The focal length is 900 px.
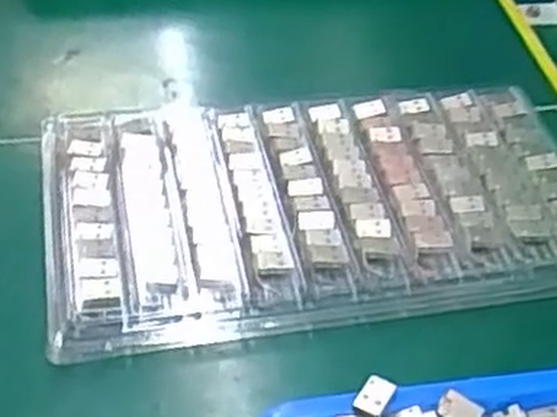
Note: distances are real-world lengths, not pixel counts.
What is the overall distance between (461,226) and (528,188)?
0.050 meters

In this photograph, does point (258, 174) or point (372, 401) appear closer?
point (372, 401)

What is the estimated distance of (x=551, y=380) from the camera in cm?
38.7

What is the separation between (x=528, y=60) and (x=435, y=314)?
0.311 m

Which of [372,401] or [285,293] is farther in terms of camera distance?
[285,293]

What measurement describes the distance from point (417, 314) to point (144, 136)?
18.2 cm

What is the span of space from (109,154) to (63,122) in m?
0.041

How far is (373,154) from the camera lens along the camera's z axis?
51.5 cm

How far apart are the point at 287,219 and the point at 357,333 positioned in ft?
0.236

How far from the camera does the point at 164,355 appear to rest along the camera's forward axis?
16.91 inches

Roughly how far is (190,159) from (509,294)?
18.7cm

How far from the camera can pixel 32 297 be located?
0.451 m

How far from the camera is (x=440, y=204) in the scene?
483 millimetres

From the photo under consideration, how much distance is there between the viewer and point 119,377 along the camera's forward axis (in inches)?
16.61

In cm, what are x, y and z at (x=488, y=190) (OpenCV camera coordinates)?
(11.6, -1.0, 49.2)

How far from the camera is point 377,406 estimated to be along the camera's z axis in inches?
14.57

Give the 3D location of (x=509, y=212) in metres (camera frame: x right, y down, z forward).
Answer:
(0.125, 0.002, 0.479)

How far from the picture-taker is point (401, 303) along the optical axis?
0.445m

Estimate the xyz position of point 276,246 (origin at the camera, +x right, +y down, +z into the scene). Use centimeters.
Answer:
(-0.1, 2.0, 45.6)

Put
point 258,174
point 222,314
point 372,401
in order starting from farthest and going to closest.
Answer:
point 258,174, point 222,314, point 372,401

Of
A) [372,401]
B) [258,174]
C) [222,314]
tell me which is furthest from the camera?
[258,174]

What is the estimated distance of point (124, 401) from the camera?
40.7cm

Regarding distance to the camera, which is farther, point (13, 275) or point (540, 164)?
point (540, 164)
